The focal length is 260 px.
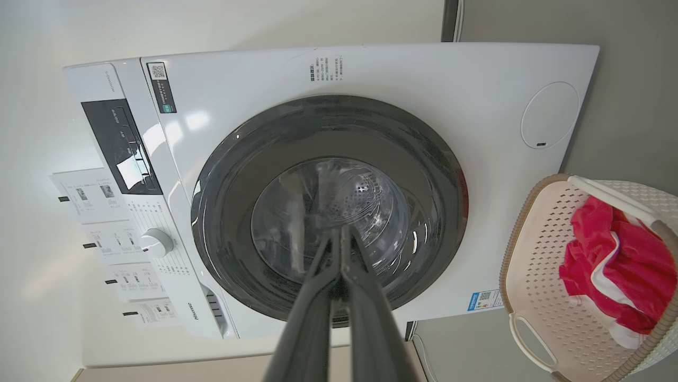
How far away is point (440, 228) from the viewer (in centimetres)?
47.4

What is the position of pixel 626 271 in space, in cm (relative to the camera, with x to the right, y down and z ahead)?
(37.5, 10.4, 32.5)

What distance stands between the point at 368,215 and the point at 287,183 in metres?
0.17

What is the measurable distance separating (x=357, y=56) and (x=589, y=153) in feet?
1.42

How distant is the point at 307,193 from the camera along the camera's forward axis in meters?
0.49

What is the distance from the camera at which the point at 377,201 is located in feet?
1.65

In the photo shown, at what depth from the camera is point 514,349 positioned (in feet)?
2.20

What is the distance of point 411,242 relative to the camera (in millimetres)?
506

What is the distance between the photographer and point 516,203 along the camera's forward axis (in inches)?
19.72

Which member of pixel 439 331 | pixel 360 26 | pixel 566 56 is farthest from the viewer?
pixel 439 331

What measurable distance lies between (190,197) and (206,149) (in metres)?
0.10

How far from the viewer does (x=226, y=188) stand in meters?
0.41

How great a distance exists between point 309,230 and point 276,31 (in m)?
0.53

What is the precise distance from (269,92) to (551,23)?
0.55m

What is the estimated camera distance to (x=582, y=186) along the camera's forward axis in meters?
0.32

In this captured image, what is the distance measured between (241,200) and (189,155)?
0.11 meters

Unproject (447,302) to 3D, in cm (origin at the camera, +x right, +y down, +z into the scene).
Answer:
(26.2, 26.8, 63.2)

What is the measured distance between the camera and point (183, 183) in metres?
0.44

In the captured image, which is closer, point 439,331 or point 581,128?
point 581,128

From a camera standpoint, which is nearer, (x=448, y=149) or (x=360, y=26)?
(x=448, y=149)

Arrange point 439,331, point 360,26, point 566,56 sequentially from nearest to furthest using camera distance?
point 566,56 → point 360,26 → point 439,331

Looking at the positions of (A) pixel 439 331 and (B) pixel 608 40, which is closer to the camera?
(B) pixel 608 40

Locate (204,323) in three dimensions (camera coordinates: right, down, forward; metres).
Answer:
(-0.321, 0.314, 0.616)
